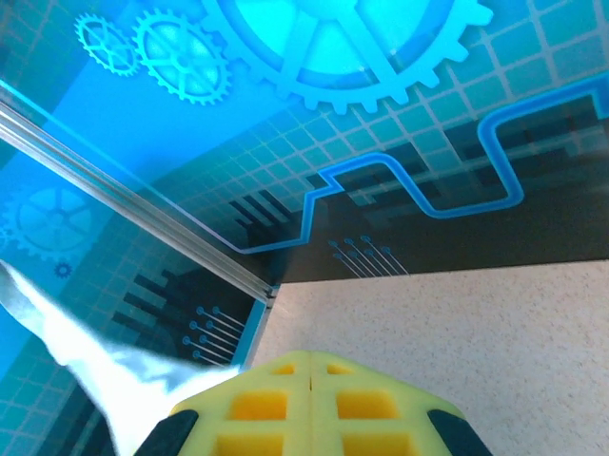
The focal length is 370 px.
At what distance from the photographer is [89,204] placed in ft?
2.383

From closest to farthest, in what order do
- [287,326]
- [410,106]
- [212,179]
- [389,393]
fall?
[389,393] < [410,106] < [212,179] < [287,326]

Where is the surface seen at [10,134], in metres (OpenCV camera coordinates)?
(-0.507, -0.168, 0.633)

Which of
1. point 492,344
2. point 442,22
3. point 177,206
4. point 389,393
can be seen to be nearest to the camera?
point 389,393

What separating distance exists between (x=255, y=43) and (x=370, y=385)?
15.68 inches

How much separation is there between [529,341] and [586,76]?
34.4 cm

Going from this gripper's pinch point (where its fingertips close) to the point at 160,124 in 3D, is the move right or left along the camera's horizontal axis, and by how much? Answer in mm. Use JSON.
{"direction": "left", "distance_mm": 219}

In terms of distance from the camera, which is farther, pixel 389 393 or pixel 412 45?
pixel 412 45

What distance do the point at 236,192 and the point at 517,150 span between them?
0.431 meters

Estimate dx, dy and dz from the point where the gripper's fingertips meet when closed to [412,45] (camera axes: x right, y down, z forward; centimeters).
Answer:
(9.7, -20.8, 25.0)

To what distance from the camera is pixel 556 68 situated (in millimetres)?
320

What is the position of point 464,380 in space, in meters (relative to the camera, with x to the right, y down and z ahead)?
(0.227, 0.212, 0.527)

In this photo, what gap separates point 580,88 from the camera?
0.327 meters

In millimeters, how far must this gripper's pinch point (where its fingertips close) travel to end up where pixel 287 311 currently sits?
788

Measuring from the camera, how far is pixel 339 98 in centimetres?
41.8

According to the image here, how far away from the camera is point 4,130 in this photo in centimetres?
62.7

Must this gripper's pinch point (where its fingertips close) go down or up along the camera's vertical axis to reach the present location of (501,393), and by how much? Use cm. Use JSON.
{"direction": "down", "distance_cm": 18.0}

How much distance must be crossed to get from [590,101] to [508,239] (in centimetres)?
23.5

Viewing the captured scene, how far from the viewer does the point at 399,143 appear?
17.61 inches

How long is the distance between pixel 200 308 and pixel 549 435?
69.3 cm

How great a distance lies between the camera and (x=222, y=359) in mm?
893

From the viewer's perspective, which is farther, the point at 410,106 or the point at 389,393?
the point at 410,106

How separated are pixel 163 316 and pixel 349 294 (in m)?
0.406

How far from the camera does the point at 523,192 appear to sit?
0.446 meters

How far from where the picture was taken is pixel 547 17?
291mm

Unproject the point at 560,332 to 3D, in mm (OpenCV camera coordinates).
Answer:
(335, 132, 484)

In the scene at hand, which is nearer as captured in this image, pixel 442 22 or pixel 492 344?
pixel 442 22
